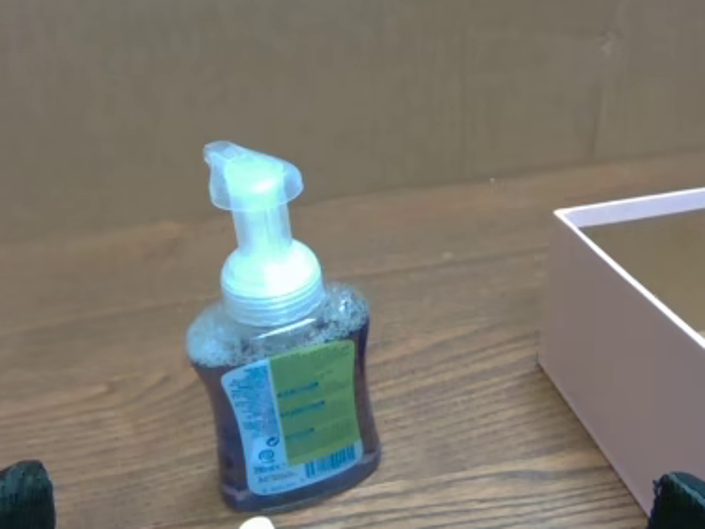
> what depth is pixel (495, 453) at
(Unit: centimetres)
Roughly 31.7 centimetres from the viewpoint.
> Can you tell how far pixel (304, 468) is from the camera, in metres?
The camera is 0.285 metres from pixel (304, 468).
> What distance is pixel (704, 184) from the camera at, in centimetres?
59.1 centimetres.
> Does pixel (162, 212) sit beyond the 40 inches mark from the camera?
no
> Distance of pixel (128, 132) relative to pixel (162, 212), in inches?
It comes to 3.3 inches.
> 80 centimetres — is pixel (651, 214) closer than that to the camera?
yes
